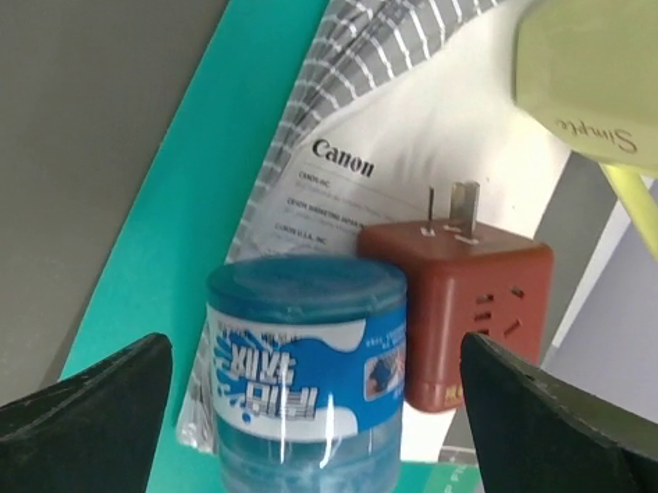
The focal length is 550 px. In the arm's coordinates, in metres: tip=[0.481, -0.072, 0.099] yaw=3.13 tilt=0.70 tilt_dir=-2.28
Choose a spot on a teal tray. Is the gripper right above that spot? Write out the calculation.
Teal tray: pixel (205, 185)
Where the gripper would land: (312, 344)
Gap right in the image ≈ -0.006 m
Gap up in the image ≈ 0.032 m
Image right, in the arm's axes = (cos(yaw), sin(yaw)) = (cos(3.13), sin(3.13)) = (-1.000, 0.012)
Image up, in the arm's axes = (-sin(yaw), cos(yaw)) = (-0.012, -1.000)
Move = gap right · image right + gap up · image up = -0.006 · (-1.000, 0.012) + 0.032 · (-0.012, -1.000) = (0.006, -0.032) m
New position = tip + move = (0.481, -0.072) + (0.006, -0.032) = (0.487, -0.104) m
Length of the move = √(0.006² + (-0.032)²) = 0.033 m
Lined up (within 0.02 m)? 0.033 ≥ 0.02, so no
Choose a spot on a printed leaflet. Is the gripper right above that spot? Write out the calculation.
Printed leaflet: pixel (342, 171)
Where the gripper would land: (312, 344)
Gap right in the image ≈ 0.043 m
Gap up in the image ≈ 0.034 m
Image right, in the arm's axes = (cos(yaw), sin(yaw)) = (cos(3.13), sin(3.13)) = (-1.000, 0.012)
Image up, in the arm's axes = (-sin(yaw), cos(yaw)) = (-0.012, -1.000)
Move = gap right · image right + gap up · image up = 0.043 · (-1.000, 0.012) + 0.034 · (-0.012, -1.000) = (-0.043, -0.033) m
New position = tip + move = (0.481, -0.072) + (-0.043, -0.033) = (0.438, -0.105) m
Length of the move = √((-0.043)² + (-0.033)²) = 0.054 m
Lined up (within 0.02 m)? 0.054 ≥ 0.02, so no
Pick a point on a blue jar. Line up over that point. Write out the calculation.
Blue jar: pixel (308, 400)
Where the gripper would land: (312, 344)
Gap right in the image ≈ -0.002 m
Gap up in the image ≈ -0.017 m
Image right, in the arm's axes = (cos(yaw), sin(yaw)) = (cos(3.13), sin(3.13)) = (-1.000, 0.012)
Image up, in the arm's axes = (-sin(yaw), cos(yaw)) = (-0.012, -1.000)
Move = gap right · image right + gap up · image up = -0.002 · (-1.000, 0.012) + (-0.017) · (-0.012, -1.000) = (0.002, 0.017) m
New position = tip + move = (0.481, -0.072) + (0.002, 0.017) = (0.483, -0.055) m
Length of the move = √(0.002² + 0.017²) = 0.017 m
Lined up to begin with (within 0.02 m)? 0.017 < 0.02, so yes
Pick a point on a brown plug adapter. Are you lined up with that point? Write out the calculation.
Brown plug adapter: pixel (469, 310)
Where the gripper would land: (312, 344)
Gap right in the image ≈ 0.060 m
Gap up in the image ≈ -0.003 m
Image right, in the arm's axes = (cos(yaw), sin(yaw)) = (cos(3.13), sin(3.13)) = (-1.000, 0.012)
Image up, in the arm's axes = (-sin(yaw), cos(yaw)) = (-0.012, -1.000)
Move = gap right · image right + gap up · image up = 0.060 · (-1.000, 0.012) + (-0.003) · (-0.012, -1.000) = (-0.060, 0.004) m
New position = tip + move = (0.481, -0.072) + (-0.060, 0.004) = (0.421, -0.068) m
Length of the move = √((-0.060)² + 0.004²) = 0.060 m
Lined up (within 0.02 m)? 0.060 ≥ 0.02, so no
